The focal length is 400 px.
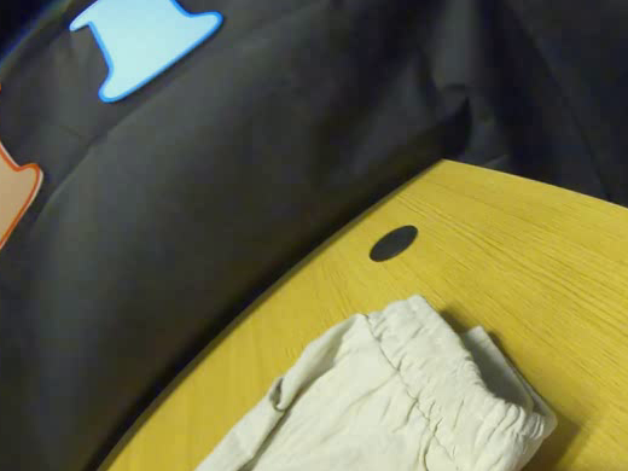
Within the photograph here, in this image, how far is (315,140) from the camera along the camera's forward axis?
449 millimetres

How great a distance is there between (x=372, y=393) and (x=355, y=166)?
0.340 m

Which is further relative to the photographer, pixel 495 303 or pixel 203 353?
pixel 203 353

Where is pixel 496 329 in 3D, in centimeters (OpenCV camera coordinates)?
(10.7, 6.2, 20.4)

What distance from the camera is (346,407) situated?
193mm

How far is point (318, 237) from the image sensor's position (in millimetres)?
489

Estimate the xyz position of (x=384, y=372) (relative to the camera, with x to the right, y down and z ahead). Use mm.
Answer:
(34, 81, 189)

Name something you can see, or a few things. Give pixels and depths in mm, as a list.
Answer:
- waist [460,406]: 132 mm

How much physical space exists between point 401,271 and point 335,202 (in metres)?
0.178

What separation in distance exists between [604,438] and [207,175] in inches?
17.46

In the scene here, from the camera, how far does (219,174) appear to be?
1.428ft

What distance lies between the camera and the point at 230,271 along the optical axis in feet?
1.545

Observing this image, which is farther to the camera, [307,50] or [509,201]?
[307,50]

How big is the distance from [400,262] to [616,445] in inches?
9.94

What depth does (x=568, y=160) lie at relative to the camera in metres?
0.492

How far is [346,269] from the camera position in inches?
15.45

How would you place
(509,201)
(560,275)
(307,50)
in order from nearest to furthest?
(560,275), (509,201), (307,50)

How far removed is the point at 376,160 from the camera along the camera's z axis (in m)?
0.472
